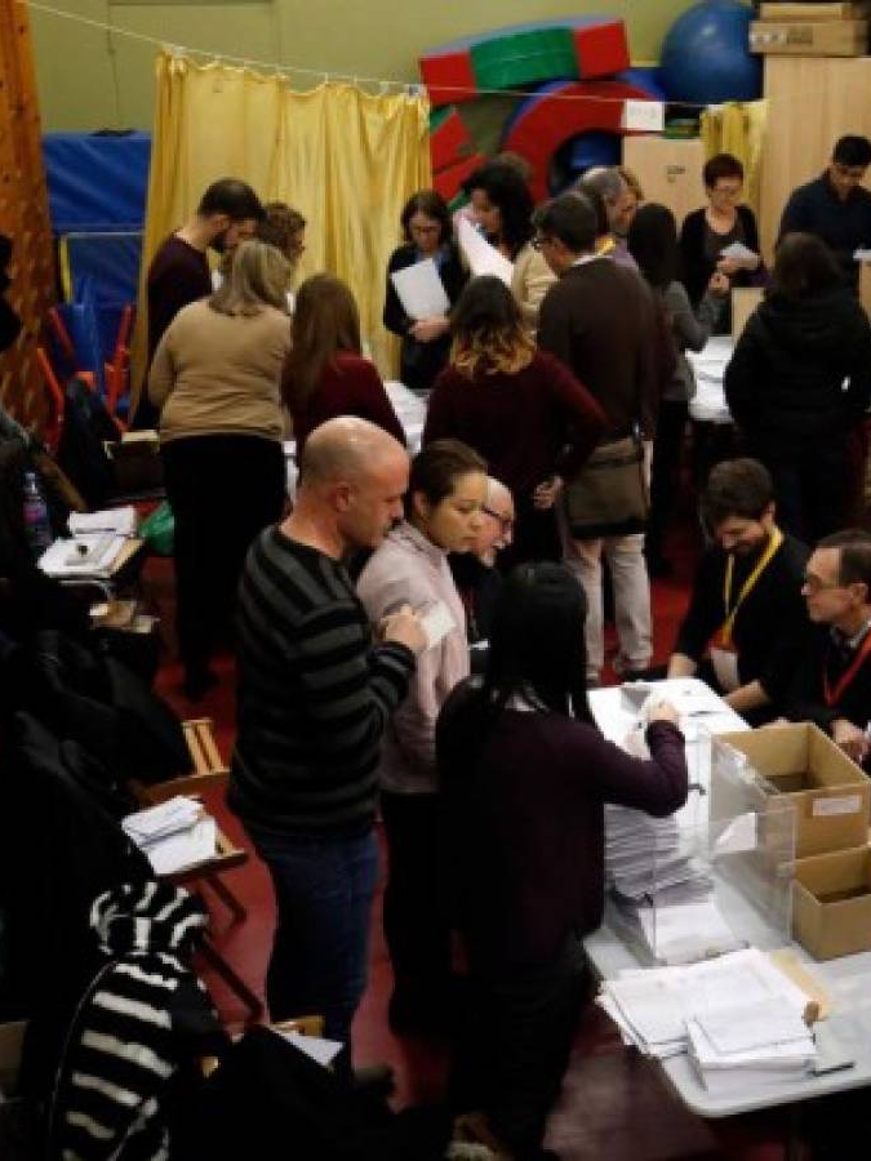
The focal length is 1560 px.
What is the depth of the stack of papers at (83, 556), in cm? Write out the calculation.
Edge pixels: (40, 556), (120, 554)
Actual size ~ 27.6 cm
Size in the image = sqrt((120 - 40)**2 + (556 - 554)**2) = 80 px
Depth = focal length * actual size / size in the image = 1560 * 27.6 / 80 = 538.2 cm
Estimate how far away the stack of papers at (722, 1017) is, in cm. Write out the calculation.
Edge pixels: (599, 1000), (808, 1000)
Actual size ~ 36.8 cm
Size in the image = 808 - 599 = 209 px
Depth = focal length * actual size / size in the image = 1560 * 36.8 / 209 = 274.7 cm
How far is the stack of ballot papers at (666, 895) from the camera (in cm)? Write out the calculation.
Edge pixels: (619, 809), (690, 962)
Actual size ~ 33.8 cm
Size in the image = sqrt((690 - 619)**2 + (962 - 809)**2) = 169 px
Depth = focal length * actual size / size in the image = 1560 * 33.8 / 169 = 312.0 cm
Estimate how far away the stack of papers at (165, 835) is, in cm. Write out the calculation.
Edge pixels: (137, 848), (214, 819)
Actual size ~ 20.7 cm
Size in the image = sqrt((214 - 137)**2 + (848 - 819)**2) = 82 px
Depth = focal length * actual size / size in the image = 1560 * 20.7 / 82 = 393.8 cm
